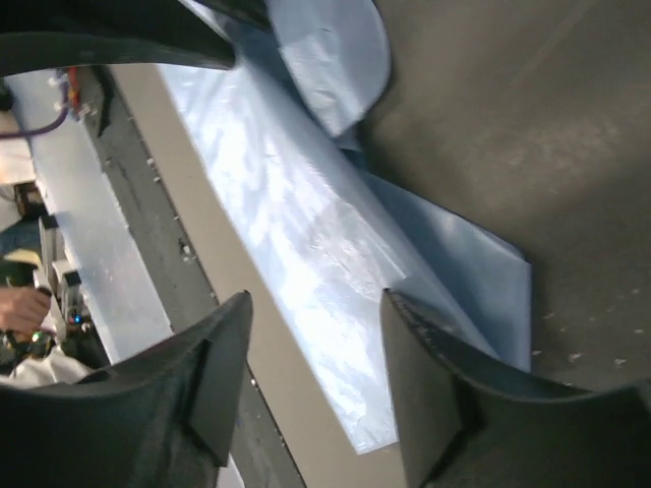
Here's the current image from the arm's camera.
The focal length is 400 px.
Input: How far does pixel (65, 284) lie from the point of view of this shot?
Output: Around 735 mm
Input: Which lies at the greater depth: pixel (114, 297) or pixel (418, 128)?
Output: Pixel (114, 297)
Input: Can you tell how far pixel (251, 369) is from the camera?
Output: Around 307 mm
Input: what is distance of pixel (623, 111) to the camera
Output: Around 98 mm
Input: How far apart, point to point, are pixel (623, 111) and pixel (484, 239)?
Output: Around 52 mm
Input: Please determine how far apart pixel (105, 131) and pixel (418, 128) are.
Output: Around 366 mm
Input: Compute the depth of pixel (105, 131) in camera coordinates.
Output: Around 395 mm
Input: Compute the depth of pixel (484, 239) in camera coordinates.
Output: Around 134 mm
